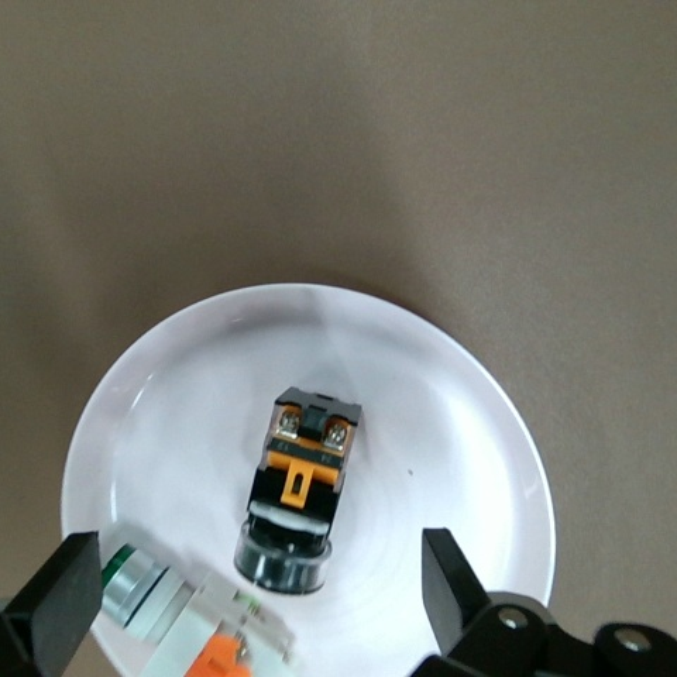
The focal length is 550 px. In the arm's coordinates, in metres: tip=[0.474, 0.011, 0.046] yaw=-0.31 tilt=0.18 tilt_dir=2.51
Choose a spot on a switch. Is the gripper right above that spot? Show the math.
Switch: pixel (301, 487)
Spot straight below the gripper: (270, 521)
Offset right in the image ≈ 0.010 m
Offset up in the image ≈ 0.012 m
Image right, in the arm's axes = (cos(yaw), sin(yaw)) = (cos(-0.31), sin(-0.31)) = (0.952, -0.305)
Image up, in the arm's axes = (-sin(yaw), cos(yaw)) = (0.305, 0.952)
Move = offset right * image right + offset up * image up = 0.010 * (0.952, -0.305) + 0.012 * (0.305, 0.952) = (0.013, 0.008) m
New position = tip + move = (0.474, 0.011) + (0.013, 0.008) = (0.487, 0.019) m
Distance to move = sqrt(0.013^2 + 0.008^2) = 0.015 m
Lined up (within 0.02 m)? 0.015 < 0.02, so yes
